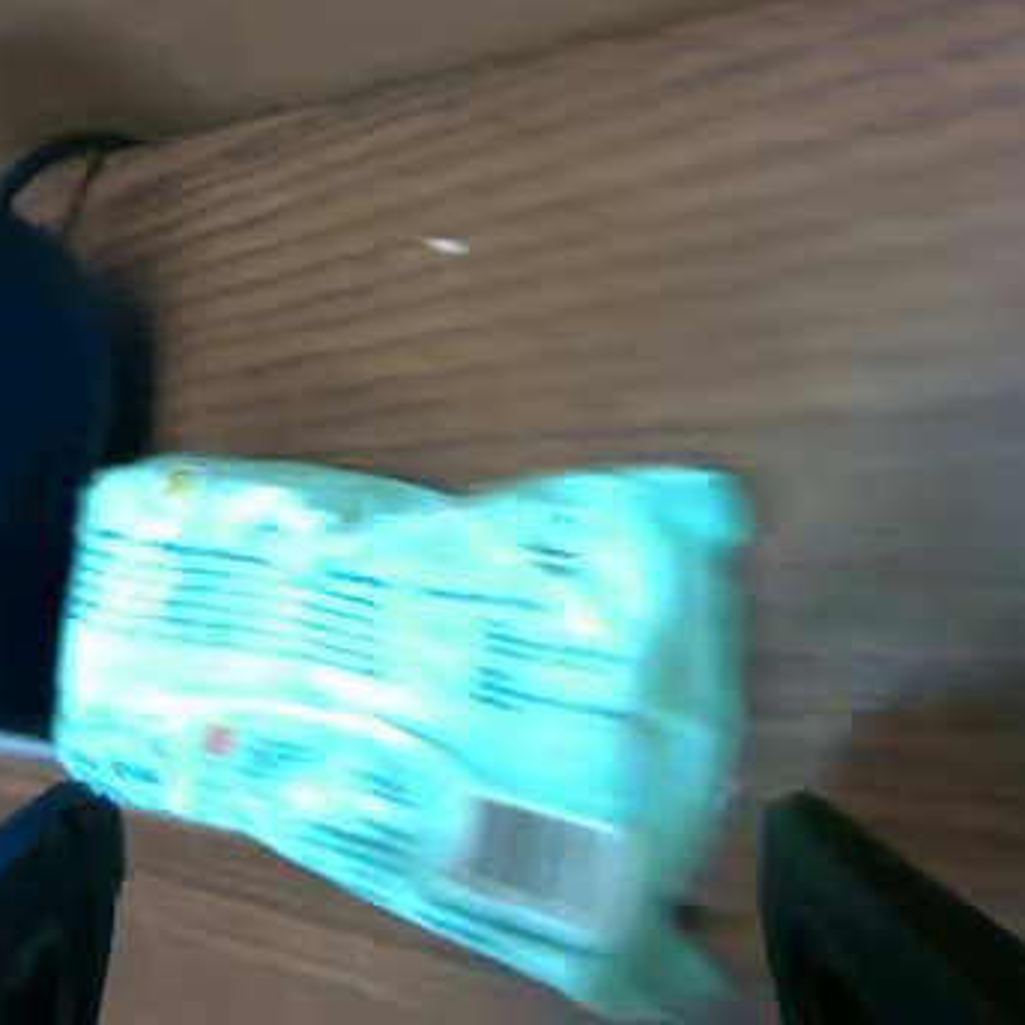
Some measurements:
Query: How far is the pale teal plastic pack located at x=398, y=679 from me, looking through this camera?
Result: About 15.7 centimeters
Query: From this photo, how wide is the small barcode located at x=545, y=859?
Result: About 1.4 centimeters
Query: Give the true size of the small barcode located at x=545, y=859 along its longest axis.
Result: About 2.3 centimeters
